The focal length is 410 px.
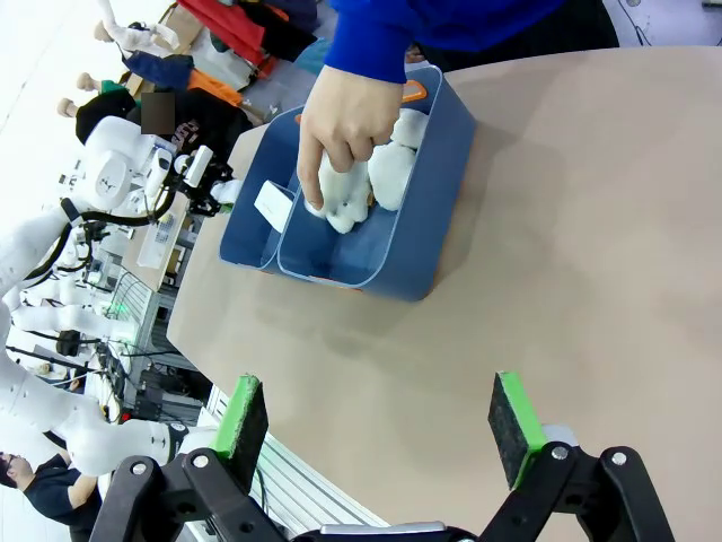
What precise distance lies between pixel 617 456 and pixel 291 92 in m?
3.47

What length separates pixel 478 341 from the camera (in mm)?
398

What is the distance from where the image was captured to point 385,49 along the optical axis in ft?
1.13

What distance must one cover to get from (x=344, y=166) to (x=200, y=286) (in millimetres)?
658

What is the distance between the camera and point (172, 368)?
2.38m

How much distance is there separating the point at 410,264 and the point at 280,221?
9.49 inches

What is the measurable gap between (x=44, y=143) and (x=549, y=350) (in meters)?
4.66

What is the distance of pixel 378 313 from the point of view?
0.51 m

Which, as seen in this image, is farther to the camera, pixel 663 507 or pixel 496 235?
pixel 496 235

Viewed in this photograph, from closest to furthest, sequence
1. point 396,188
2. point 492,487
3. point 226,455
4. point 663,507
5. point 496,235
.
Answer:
point 226,455 < point 663,507 < point 492,487 < point 496,235 < point 396,188

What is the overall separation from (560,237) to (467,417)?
0.653ft

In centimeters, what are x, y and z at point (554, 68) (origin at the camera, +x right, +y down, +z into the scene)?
(23.8, -26.1, 42.1)

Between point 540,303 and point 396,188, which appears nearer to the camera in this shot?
point 540,303

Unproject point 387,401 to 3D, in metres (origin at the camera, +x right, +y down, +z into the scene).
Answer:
(0.029, 0.140, 0.455)

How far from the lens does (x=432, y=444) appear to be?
396 millimetres

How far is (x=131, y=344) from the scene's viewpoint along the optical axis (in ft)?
5.65

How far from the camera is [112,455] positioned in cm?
70.4

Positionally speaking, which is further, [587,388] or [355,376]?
[355,376]

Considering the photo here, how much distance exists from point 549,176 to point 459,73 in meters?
0.24

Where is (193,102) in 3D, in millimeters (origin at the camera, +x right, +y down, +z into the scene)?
(-1012, -1059, 2152)

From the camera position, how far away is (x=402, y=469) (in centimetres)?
41.1

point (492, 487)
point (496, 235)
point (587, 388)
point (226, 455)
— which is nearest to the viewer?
point (226, 455)

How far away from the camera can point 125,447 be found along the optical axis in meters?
0.74
